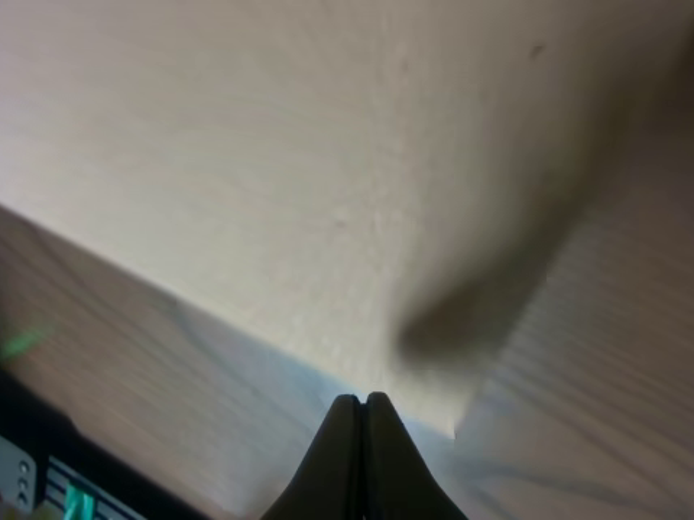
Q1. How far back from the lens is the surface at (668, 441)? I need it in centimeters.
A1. 19.7 centimeters

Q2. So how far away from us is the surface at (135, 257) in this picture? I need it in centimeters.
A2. 12.4 centimeters

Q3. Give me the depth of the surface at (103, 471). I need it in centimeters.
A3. 33.8 centimeters

